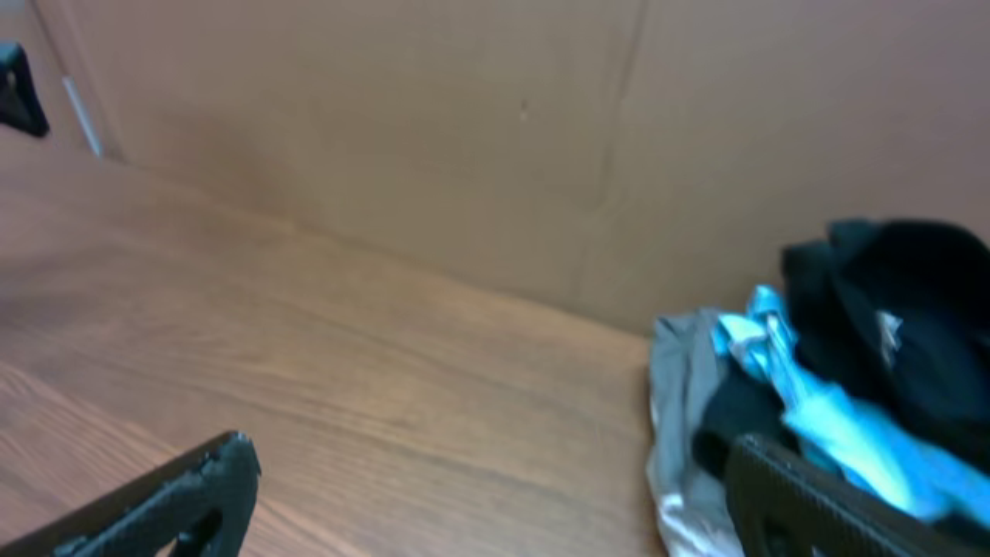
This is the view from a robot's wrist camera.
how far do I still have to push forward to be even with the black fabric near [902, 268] 230 millimeters.
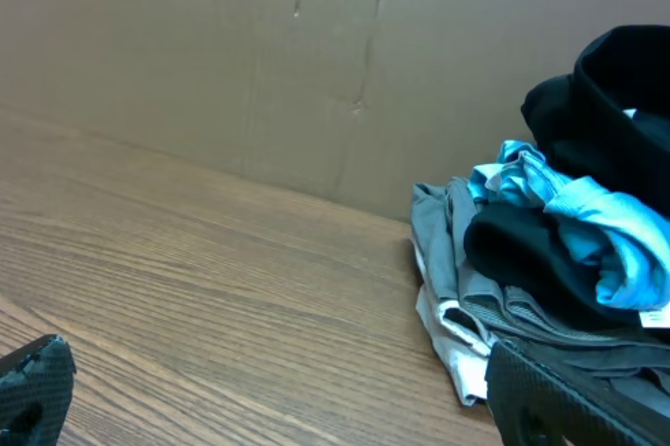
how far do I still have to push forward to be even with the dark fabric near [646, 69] 274 millimeters.
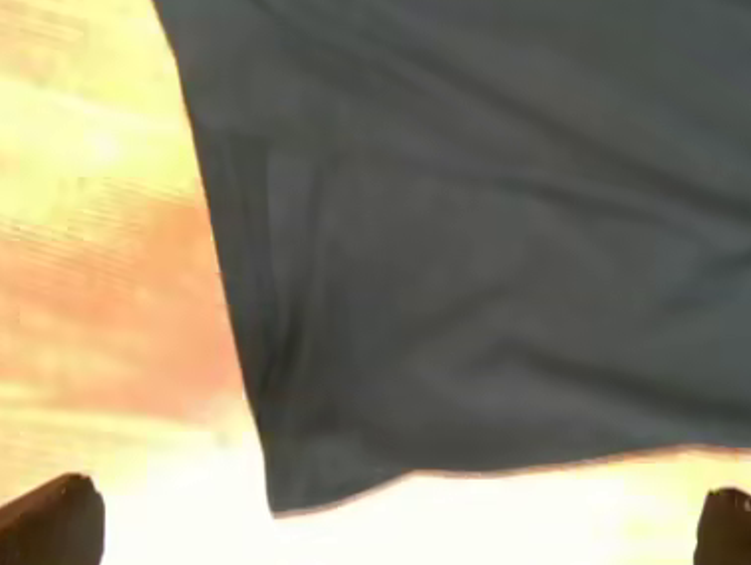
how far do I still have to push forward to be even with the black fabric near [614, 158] 299 millimeters.
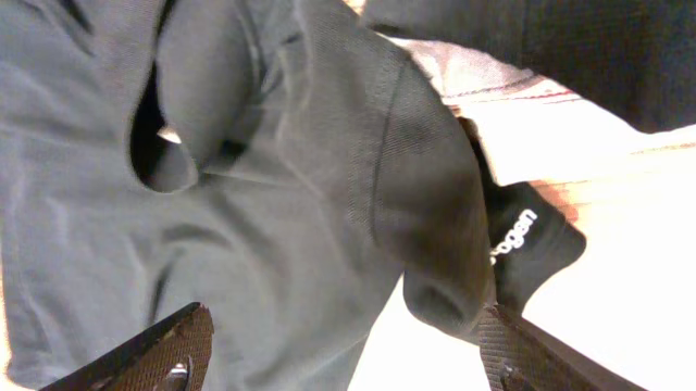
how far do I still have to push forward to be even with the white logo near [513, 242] 87 millimeters.
